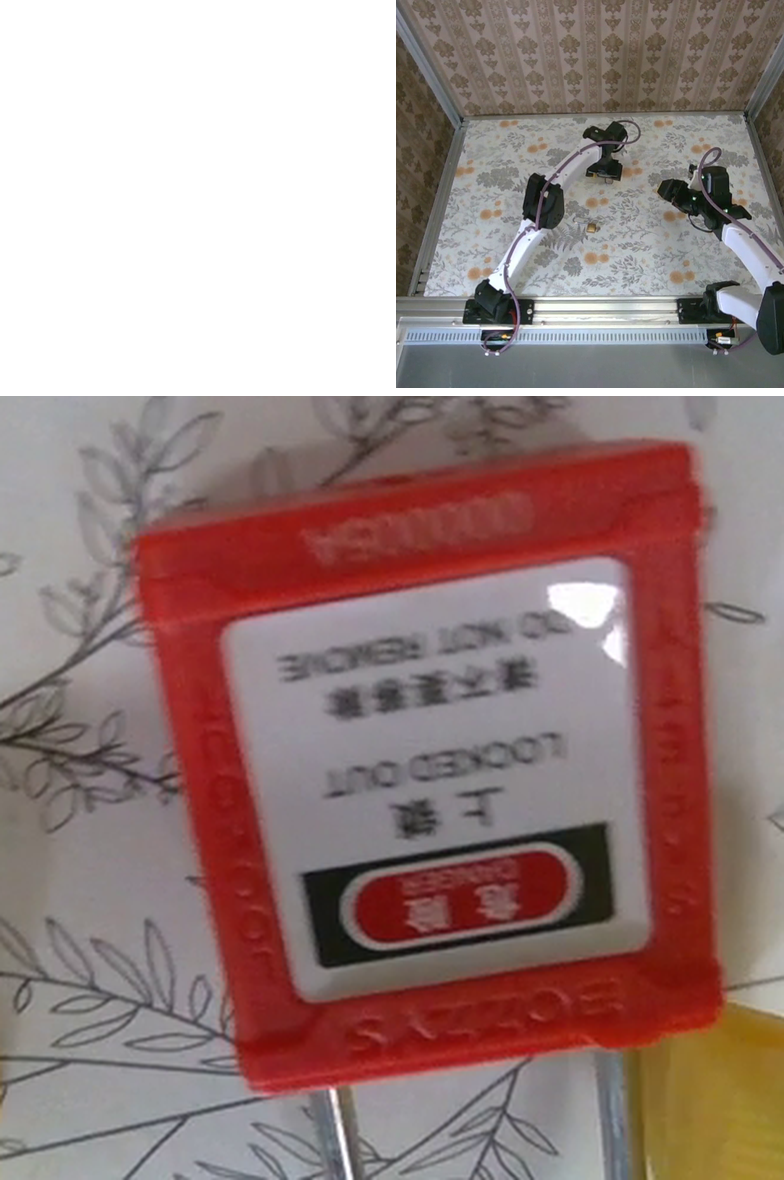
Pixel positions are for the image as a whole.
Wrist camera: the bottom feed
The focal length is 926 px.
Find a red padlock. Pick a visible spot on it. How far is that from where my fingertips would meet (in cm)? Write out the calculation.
Where the fingertips would meet: at (308, 1045), depth ≈ 9.4 cm
Red padlock: at (425, 780), depth ≈ 6.8 cm
Ahead = object depth − fingertip depth = 6.8 − 9.4 = -2.6 cm
Right of the fingertips ≈ 0.8 cm
Down from the fingertips ≈ -2.9 cm
Straight-line distance = √(ahead² + right² + down²) = √((-2.6)² + 0.8² + (-2.9)²) = 4.0 cm
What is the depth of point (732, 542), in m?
0.081
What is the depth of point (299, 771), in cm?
6.8
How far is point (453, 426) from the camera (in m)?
0.078
